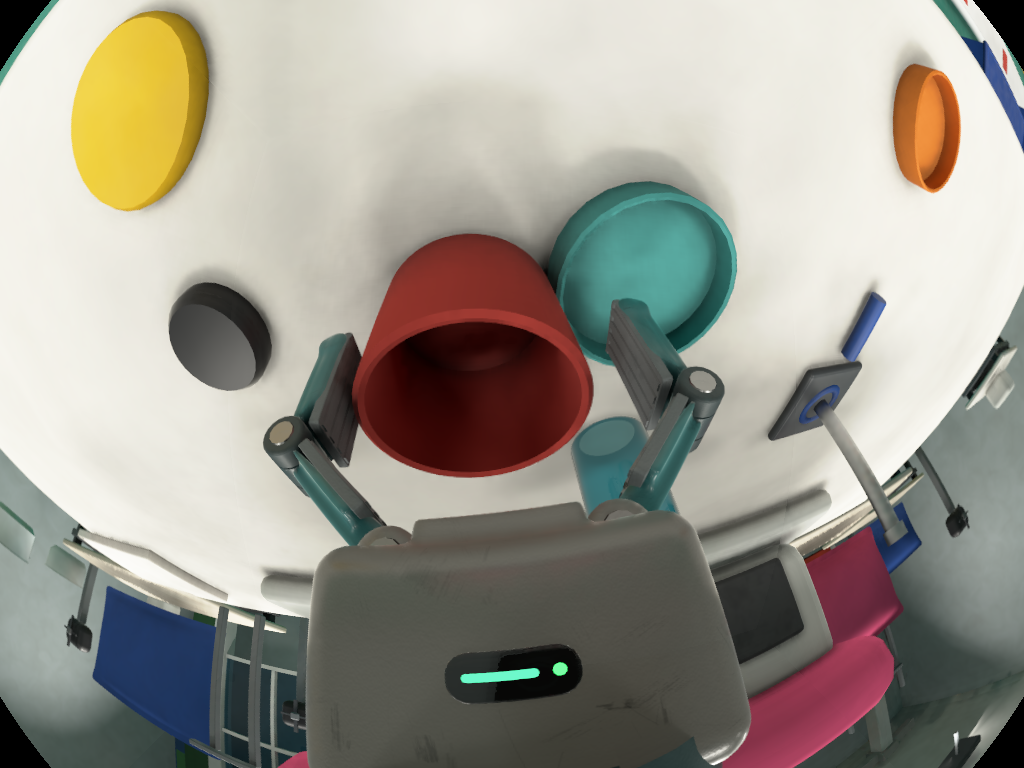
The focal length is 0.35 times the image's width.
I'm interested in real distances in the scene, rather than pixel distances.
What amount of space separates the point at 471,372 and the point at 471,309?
0.308ft

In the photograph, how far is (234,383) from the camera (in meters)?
0.158

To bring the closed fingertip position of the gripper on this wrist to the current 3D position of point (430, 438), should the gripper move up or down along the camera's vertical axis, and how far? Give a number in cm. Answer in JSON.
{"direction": "down", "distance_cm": 4.0}

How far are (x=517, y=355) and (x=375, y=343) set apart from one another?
0.094 metres

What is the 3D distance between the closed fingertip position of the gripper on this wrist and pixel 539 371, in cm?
3.6

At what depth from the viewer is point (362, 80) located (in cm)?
8.8

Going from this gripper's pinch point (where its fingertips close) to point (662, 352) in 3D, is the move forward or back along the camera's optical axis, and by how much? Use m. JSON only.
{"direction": "back", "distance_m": 0.031}

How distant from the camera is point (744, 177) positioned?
12.5 cm

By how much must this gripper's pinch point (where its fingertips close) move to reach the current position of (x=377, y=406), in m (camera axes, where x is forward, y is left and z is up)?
(-0.010, 0.038, -0.025)

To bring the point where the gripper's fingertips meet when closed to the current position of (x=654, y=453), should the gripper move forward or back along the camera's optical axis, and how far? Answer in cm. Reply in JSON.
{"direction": "back", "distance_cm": 5.5}

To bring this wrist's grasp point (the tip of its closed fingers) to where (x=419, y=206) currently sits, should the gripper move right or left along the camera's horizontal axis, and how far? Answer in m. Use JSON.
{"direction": "left", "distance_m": 0.026}

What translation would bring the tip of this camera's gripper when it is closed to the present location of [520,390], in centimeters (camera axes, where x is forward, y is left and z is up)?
(3.0, -1.4, -2.0)

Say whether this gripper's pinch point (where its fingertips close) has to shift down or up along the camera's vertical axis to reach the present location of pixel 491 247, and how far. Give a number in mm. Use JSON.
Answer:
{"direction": "up", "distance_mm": 33}

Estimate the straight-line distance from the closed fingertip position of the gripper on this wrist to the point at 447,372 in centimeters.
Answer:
5.0

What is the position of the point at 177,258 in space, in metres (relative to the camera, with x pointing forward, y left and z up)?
(0.116, 0.164, 0.062)

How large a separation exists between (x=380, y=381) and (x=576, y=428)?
7.5 centimetres

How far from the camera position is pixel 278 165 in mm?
103

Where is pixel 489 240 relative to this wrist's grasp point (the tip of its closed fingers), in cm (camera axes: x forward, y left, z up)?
(-0.4, -0.2, 3.8)

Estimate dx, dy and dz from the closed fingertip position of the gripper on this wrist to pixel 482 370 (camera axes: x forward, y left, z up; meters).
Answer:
(0.048, 0.004, -0.010)

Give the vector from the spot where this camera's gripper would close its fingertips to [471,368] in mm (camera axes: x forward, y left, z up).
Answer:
(47, 10, -9)
